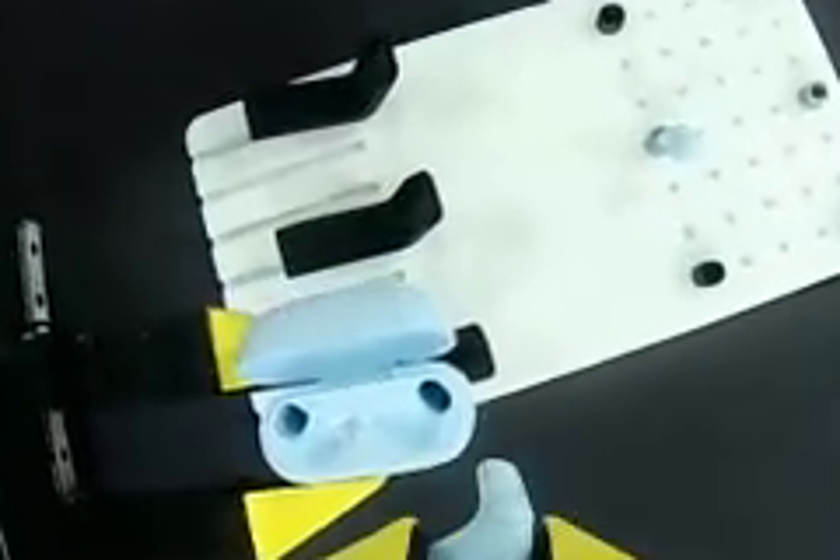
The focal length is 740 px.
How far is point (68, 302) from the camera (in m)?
0.31
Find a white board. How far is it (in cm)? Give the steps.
Position in the image: (572, 236)
Edges: (481, 24), (594, 362)
Size in pixels = sqrt((594 - 481)^2 + (362 - 24)^2) = 356 px
Physical size: about 15.7 cm
Distance = focal length * physical size / size in pixels = 740 * 15.7 / 356 = 32.6 cm
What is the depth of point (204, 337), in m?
0.17
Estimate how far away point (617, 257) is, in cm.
30.9
